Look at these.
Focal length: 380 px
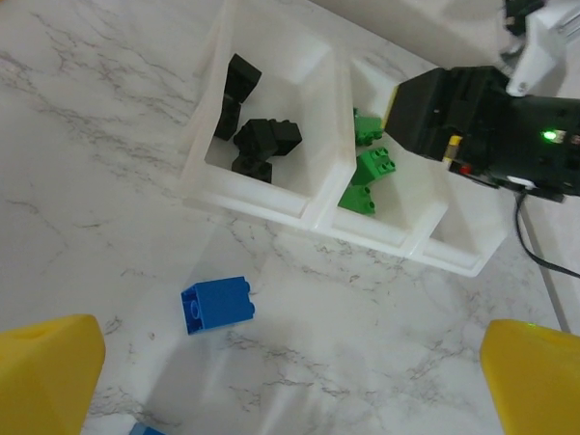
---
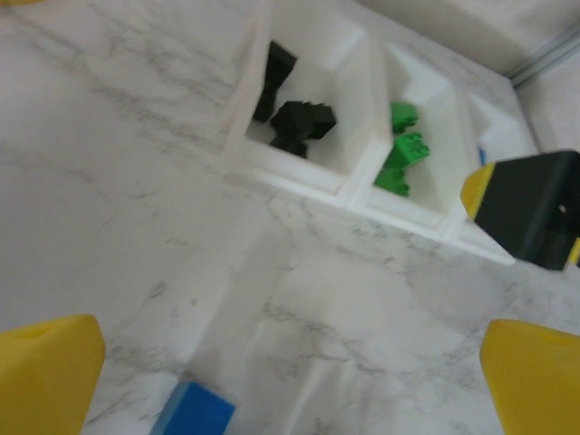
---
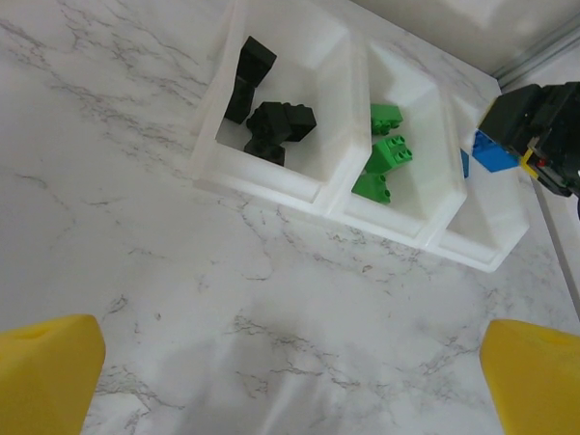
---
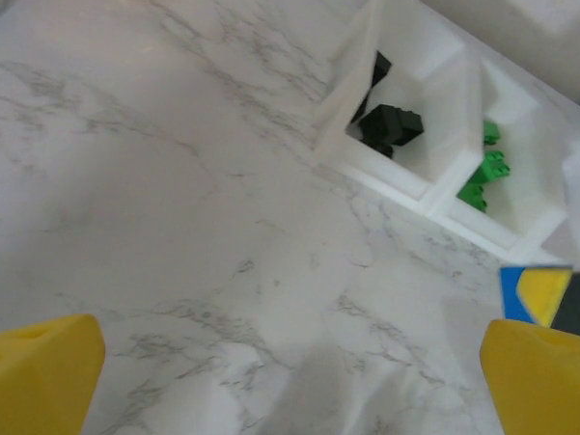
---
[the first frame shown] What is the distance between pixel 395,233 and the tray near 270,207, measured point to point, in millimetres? 136 millimetres.
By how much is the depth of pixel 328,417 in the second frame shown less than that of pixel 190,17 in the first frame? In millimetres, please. 101 millimetres.
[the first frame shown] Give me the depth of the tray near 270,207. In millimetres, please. 310 millimetres.
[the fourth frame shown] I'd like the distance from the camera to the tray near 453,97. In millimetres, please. 357 millimetres.
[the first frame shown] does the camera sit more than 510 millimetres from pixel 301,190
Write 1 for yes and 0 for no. 0
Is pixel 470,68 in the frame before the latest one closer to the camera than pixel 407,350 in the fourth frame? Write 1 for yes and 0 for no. 0
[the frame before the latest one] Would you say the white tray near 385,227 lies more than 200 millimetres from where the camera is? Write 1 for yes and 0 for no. 1
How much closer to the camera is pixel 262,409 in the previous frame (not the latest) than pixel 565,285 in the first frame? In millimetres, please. 358 millimetres.
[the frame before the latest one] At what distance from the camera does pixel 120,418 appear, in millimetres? 221 millimetres.
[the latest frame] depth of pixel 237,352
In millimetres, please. 248 millimetres.
